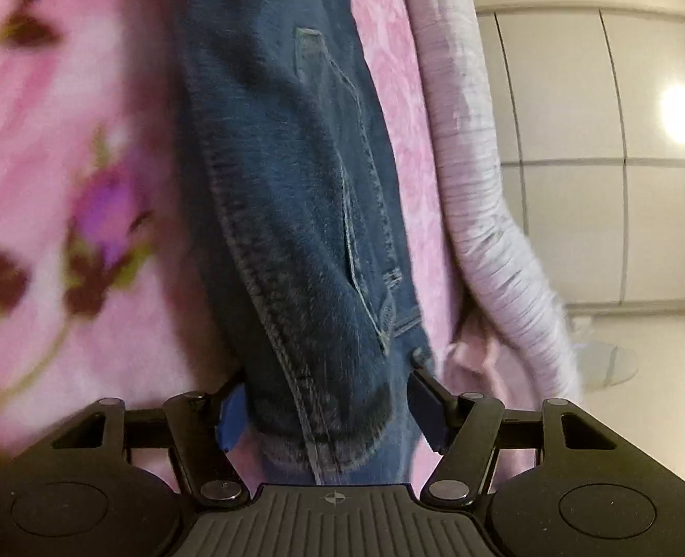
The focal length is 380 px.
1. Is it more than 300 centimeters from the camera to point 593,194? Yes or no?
No.
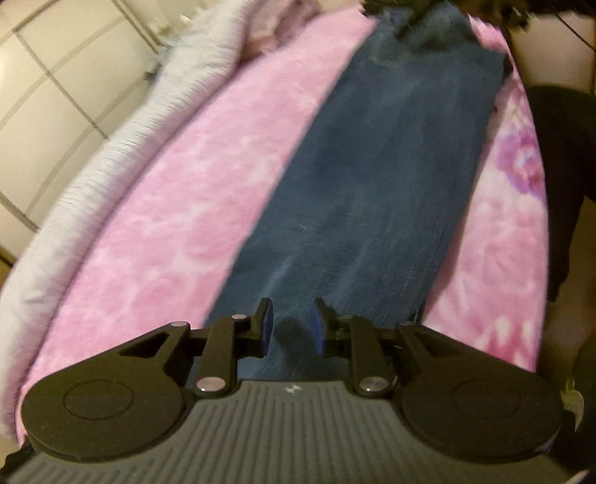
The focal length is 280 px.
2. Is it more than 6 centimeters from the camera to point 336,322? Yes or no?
Yes.
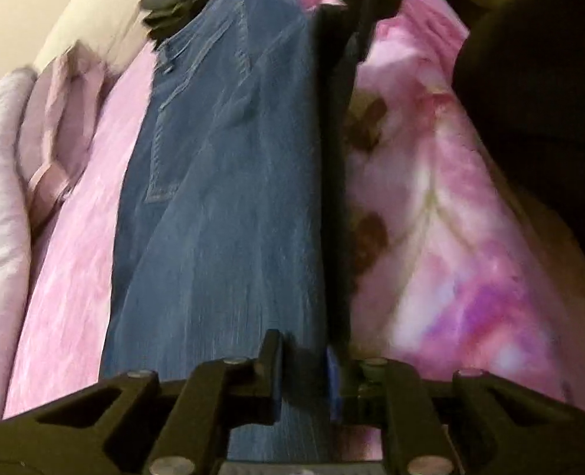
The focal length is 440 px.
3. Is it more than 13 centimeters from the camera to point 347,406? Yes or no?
No.
